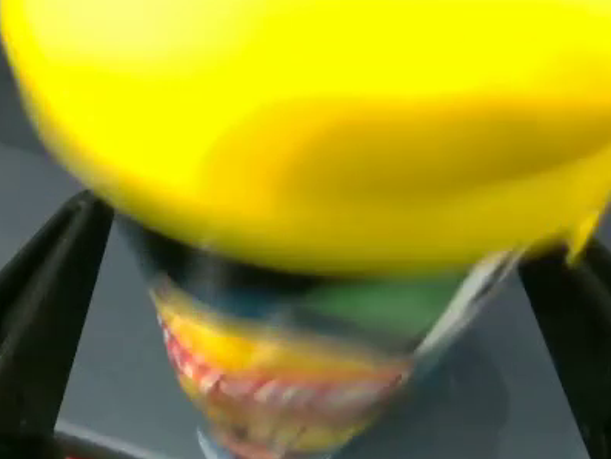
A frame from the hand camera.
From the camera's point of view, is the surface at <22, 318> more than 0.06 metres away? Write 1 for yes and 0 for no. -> 1
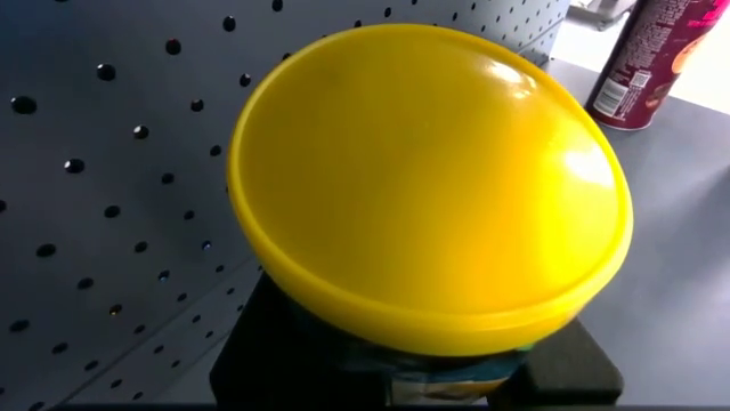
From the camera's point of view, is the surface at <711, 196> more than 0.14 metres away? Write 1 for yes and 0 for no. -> 1
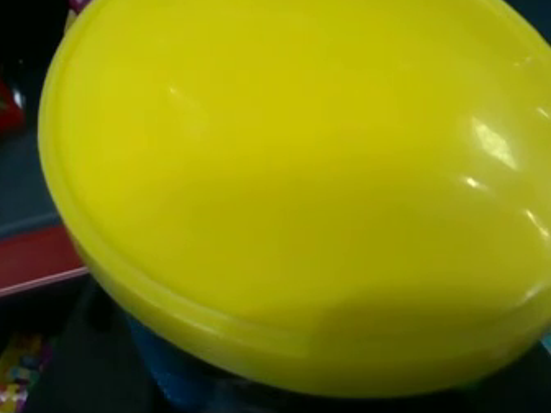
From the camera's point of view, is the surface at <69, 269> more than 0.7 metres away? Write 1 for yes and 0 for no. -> 0
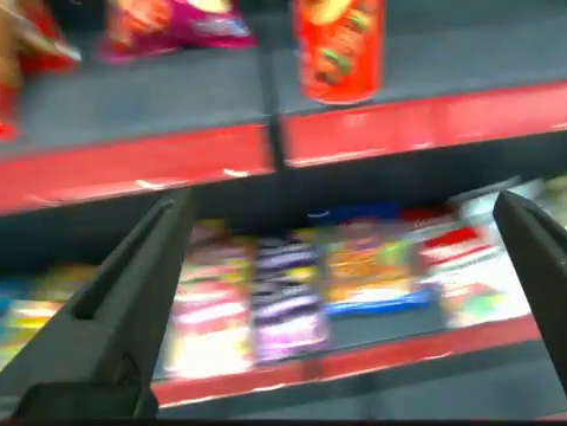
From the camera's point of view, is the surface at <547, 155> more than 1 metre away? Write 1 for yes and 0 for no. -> 0
